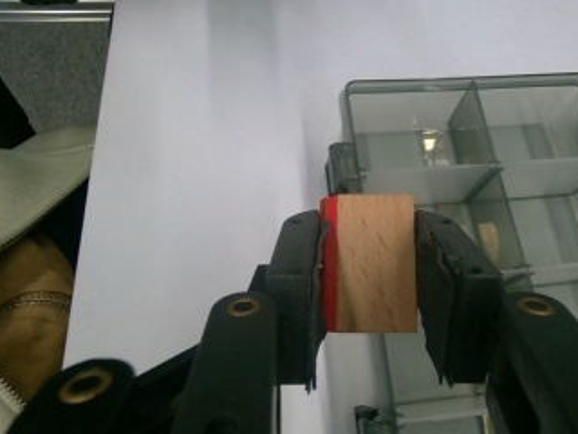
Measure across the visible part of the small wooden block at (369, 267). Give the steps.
Physical size ≈ 2.9 cm
Edges: (369, 196), (369, 331)
Size in pixels = 331 − 196 = 135 px
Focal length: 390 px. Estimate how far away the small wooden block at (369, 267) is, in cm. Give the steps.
Depth = focal length × physical size ÷ size in pixels = 390 × 2.9 ÷ 135 = 8.4 cm
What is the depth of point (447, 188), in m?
0.193
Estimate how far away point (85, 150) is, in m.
0.298
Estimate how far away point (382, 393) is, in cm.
14.5
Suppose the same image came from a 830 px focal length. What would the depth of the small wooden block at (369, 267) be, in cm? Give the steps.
Depth = focal length × physical size ÷ size in pixels = 830 × 2.9 ÷ 135 = 17.8 cm
